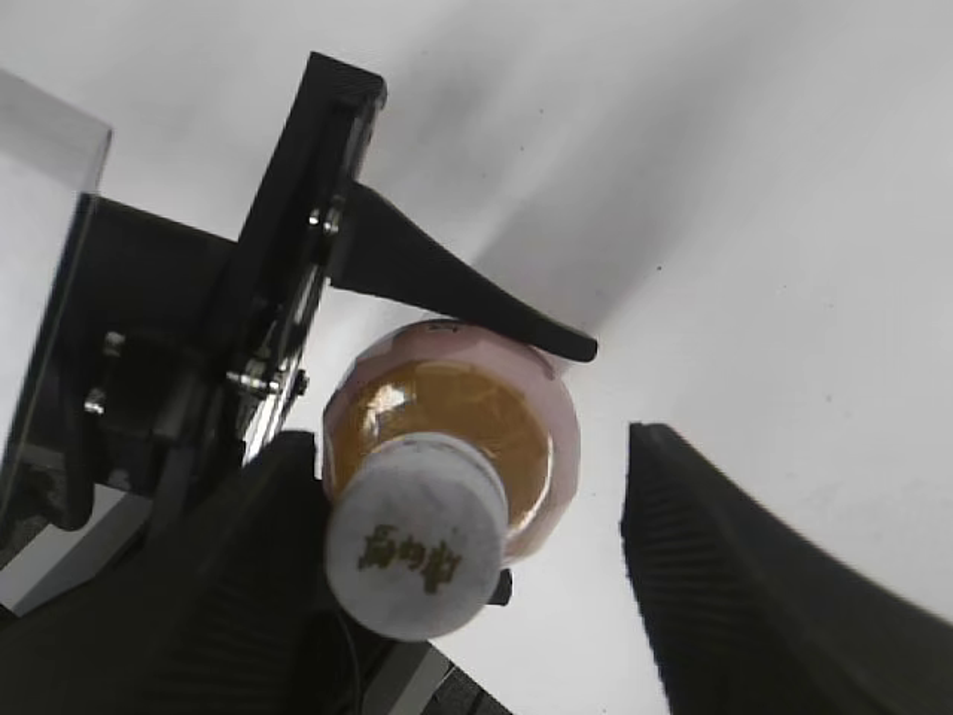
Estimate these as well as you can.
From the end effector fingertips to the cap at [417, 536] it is 0.013 meters.
